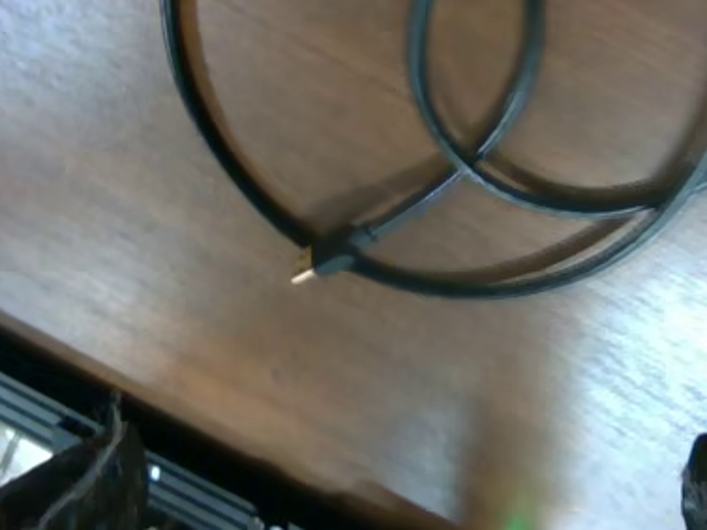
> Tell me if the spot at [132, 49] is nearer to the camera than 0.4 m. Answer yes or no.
yes
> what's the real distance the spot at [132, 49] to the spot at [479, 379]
0.187 m
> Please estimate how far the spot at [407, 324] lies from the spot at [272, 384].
0.093 m
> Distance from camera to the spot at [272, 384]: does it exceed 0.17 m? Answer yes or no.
yes
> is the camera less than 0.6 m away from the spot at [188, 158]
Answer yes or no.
yes
